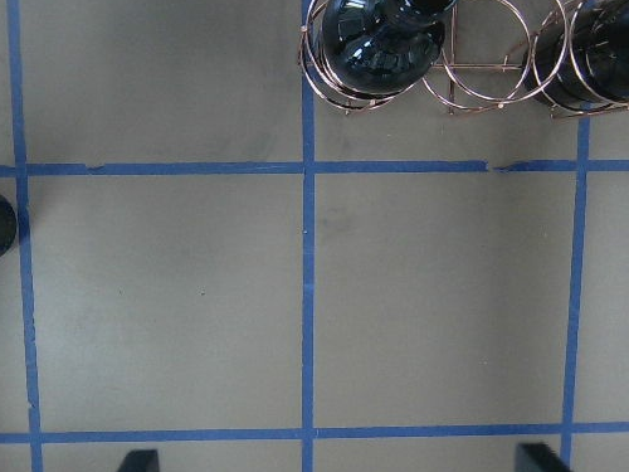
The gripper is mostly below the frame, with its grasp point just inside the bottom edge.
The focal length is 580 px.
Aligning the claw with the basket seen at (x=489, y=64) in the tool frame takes 156 mm right and 179 mm up.
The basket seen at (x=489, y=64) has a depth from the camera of 490 mm.
